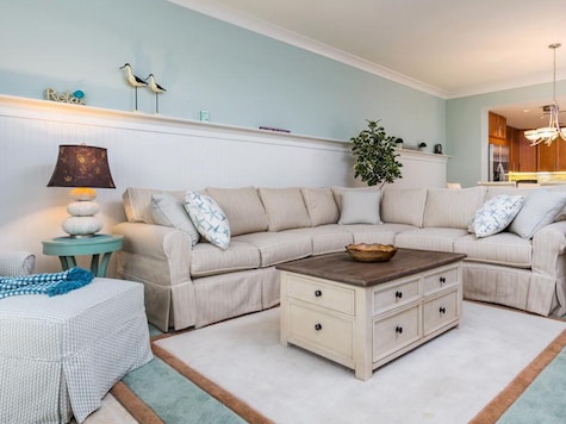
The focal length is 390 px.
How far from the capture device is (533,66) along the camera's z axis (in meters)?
5.48

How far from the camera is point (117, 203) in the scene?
3193 millimetres

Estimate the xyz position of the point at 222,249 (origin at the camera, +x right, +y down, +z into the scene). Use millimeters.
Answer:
(-418, 253, 2698)

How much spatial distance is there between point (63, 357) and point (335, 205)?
3.20 meters

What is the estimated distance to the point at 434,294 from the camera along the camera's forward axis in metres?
2.25

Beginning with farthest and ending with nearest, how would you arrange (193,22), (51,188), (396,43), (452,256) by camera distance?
(396,43) → (193,22) → (51,188) → (452,256)

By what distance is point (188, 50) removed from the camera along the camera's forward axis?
358cm

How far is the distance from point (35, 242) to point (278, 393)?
7.00 ft

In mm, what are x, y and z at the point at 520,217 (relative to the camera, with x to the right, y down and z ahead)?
(1848, 37, 3105)

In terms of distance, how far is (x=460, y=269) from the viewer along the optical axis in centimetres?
249

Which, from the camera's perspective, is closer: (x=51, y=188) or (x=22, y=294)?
(x=22, y=294)

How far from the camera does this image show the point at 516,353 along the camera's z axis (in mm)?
2124

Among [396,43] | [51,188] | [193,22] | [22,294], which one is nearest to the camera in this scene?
[22,294]

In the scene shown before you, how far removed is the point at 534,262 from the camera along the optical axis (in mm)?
2799

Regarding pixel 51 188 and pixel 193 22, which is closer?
pixel 51 188

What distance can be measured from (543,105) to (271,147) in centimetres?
503

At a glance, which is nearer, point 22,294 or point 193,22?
point 22,294

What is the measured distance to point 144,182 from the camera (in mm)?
3314

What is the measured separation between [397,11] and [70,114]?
313cm

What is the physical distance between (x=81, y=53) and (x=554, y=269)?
3.76m

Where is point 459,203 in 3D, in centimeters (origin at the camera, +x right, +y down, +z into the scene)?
(170, -9, 381)

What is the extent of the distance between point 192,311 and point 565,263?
2658 mm

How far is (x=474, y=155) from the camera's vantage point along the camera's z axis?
6.68m
